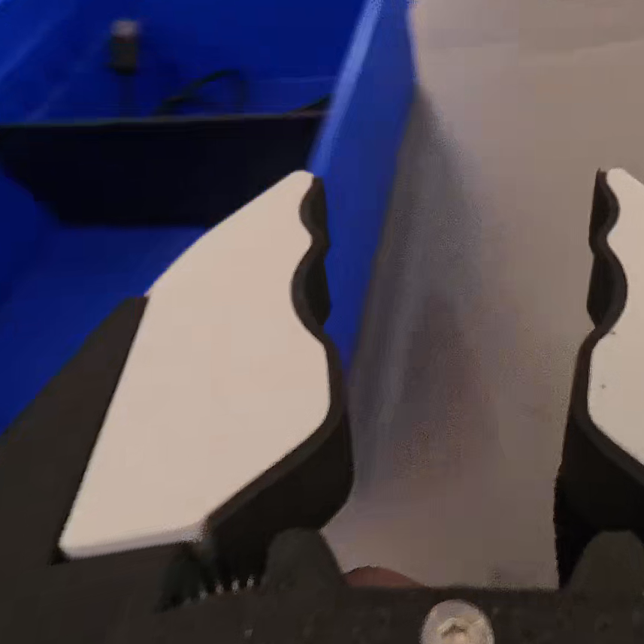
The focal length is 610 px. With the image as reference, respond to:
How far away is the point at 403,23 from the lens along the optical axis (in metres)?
0.310

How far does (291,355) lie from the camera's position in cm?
8.5

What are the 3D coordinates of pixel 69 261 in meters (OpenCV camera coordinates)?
(-0.128, -0.038, 0.361)

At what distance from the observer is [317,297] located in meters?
0.105

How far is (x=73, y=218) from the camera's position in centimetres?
37.0

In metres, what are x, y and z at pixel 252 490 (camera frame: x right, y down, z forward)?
(-0.006, 0.017, 0.071)

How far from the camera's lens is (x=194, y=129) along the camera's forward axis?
27.8 cm

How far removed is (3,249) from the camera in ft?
1.158

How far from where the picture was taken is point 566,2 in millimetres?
376

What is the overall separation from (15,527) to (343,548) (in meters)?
0.178

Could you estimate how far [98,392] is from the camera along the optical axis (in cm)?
8.6

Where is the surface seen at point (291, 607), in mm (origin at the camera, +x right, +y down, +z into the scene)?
(-1, 23, 58)

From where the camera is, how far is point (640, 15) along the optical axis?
0.346 meters
